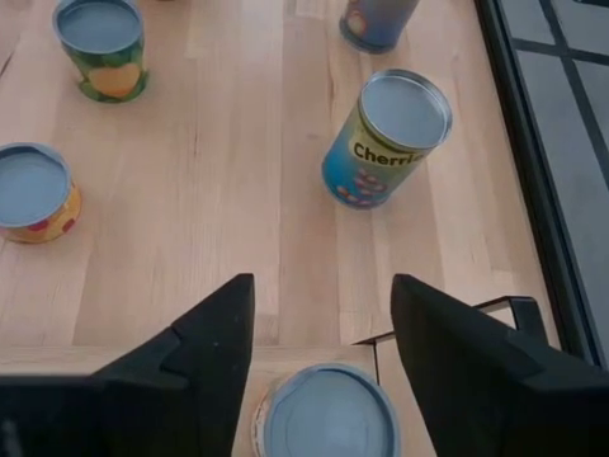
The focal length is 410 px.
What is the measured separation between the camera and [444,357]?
0.078 meters

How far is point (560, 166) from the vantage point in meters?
1.630

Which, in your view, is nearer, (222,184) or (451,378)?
(451,378)

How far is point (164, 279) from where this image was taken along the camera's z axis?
0.972 feet

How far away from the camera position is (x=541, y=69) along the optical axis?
1.852 meters

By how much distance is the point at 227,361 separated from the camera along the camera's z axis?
0.074 meters

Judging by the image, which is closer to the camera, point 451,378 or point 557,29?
point 451,378

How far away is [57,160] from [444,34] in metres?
0.430

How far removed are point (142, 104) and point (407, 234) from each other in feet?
0.839

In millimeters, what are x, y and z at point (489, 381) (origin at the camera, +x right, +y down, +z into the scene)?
(29, 24, 65)

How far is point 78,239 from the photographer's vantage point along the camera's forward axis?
0.292m

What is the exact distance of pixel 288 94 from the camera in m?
0.392

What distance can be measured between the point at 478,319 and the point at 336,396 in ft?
0.442

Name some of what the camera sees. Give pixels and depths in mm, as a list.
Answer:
- blue-lidded can [325,413]: 194 mm

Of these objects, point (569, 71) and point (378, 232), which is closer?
point (378, 232)

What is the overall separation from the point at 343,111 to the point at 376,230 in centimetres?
12.5

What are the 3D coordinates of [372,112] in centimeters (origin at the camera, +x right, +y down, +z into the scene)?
(4.5, -7.8, 28.0)

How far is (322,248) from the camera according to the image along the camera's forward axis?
33.8 cm
